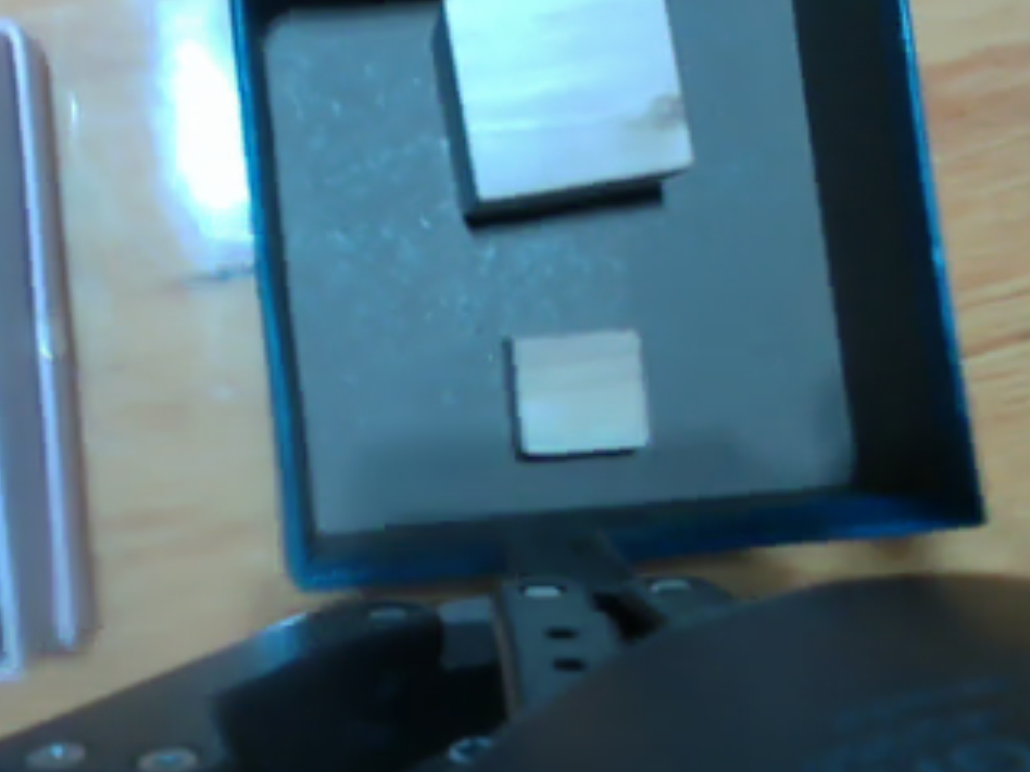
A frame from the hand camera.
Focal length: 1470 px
how wide the pale wooden block at (581, 402) is in inches? Digits only.

1.2

Tell me how far into the scene the pale wooden block at (581, 402) sits, measured from the camera. (Unit: inches) Digits only.

14.0

